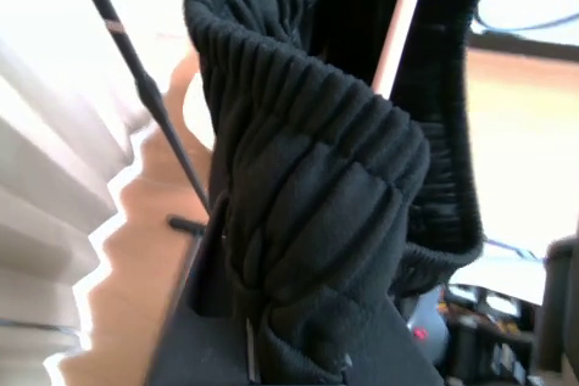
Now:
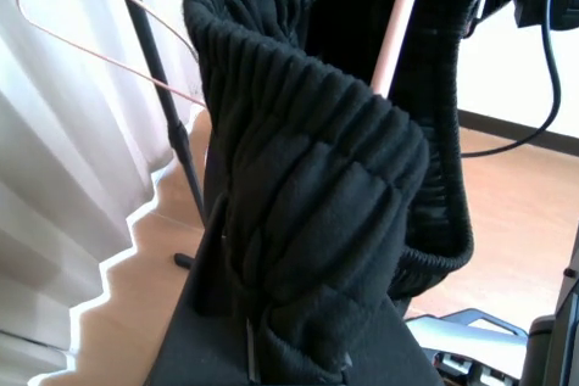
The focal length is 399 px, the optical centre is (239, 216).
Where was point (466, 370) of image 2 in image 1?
[473, 297]
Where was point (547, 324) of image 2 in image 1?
[567, 247]
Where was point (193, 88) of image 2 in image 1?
[159, 39]
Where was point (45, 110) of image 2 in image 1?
[1, 86]
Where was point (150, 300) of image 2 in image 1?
[151, 267]
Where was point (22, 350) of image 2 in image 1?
[32, 337]
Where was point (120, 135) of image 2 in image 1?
[89, 102]
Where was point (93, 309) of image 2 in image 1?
[97, 286]
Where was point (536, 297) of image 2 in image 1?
[538, 211]
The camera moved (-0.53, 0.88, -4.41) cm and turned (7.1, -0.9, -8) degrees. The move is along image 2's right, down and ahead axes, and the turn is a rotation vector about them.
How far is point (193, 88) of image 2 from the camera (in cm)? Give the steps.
Match in image 1: (159, 39)
Lens distortion: small
Corrected for the turn = (159, 39) rotated by (-7.1, 0.9, 8) degrees = (190, 87)
Shift in x = 190 − 193 = -3 px, too small to triangulate
Depth by eye ≈ 162.3 cm
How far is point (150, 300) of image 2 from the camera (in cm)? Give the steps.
Match in image 1: (151, 267)
Lens distortion: small
Corrected for the turn = (151, 267) rotated by (-7.1, 0.9, 8) degrees = (146, 305)
Shift in y = 305 − 300 = 5 px, too small to triangulate
Depth by eye ≈ 140.9 cm
